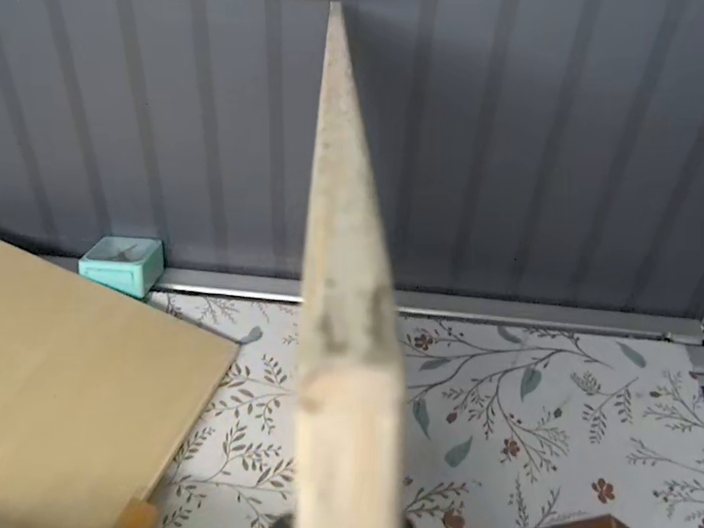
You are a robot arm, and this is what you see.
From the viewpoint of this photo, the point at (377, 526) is 6.6 cm away.
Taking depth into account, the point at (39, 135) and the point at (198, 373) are 23.2 cm apart.
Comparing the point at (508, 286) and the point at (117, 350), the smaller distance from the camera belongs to the point at (117, 350).
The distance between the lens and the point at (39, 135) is 58.1 cm.
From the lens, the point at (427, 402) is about 58.7 cm away.
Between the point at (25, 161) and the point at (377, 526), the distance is 61.9 cm.
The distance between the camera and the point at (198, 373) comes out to 57.1 cm.
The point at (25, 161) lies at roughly 60.1 cm from the camera.
